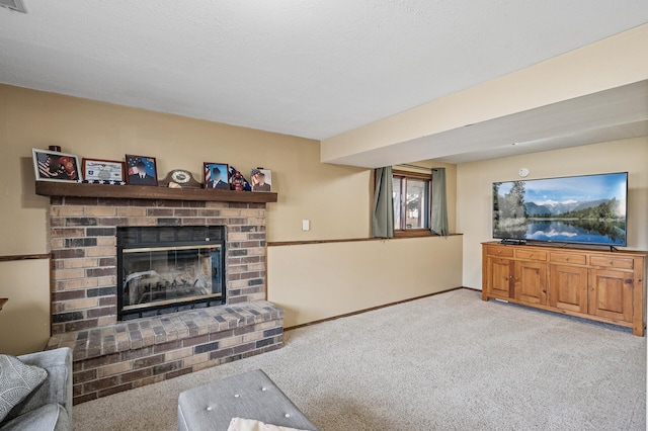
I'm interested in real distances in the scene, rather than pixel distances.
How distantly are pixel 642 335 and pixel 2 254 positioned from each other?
19.1 ft

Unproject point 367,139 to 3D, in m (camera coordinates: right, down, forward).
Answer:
(0.43, -0.77, 3.17)

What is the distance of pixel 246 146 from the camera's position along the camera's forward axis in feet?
11.0

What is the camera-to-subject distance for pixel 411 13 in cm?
148

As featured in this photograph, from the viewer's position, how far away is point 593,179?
3814mm

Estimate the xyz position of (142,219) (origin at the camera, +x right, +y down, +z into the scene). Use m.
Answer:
(-1.58, 0.03, 2.74)

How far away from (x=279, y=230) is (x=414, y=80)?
2086mm

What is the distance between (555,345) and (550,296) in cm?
111

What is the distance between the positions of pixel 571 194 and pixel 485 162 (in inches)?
54.2

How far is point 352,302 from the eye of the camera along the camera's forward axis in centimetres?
403

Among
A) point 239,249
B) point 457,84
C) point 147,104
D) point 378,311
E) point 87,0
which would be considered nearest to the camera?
point 87,0

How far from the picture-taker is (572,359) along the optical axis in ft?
9.04

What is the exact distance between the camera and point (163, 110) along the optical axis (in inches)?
112

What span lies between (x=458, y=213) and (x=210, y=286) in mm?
4285

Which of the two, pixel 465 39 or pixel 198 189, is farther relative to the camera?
pixel 198 189

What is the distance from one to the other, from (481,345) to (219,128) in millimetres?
3341

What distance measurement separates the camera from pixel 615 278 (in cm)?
349

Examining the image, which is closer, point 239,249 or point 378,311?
point 239,249

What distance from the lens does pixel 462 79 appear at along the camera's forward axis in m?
2.15

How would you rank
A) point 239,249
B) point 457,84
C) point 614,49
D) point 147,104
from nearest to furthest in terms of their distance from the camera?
1. point 614,49
2. point 457,84
3. point 147,104
4. point 239,249

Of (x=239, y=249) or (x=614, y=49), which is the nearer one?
(x=614, y=49)

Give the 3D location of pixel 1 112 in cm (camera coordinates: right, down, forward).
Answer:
(-232, -74, 228)

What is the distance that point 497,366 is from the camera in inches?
103
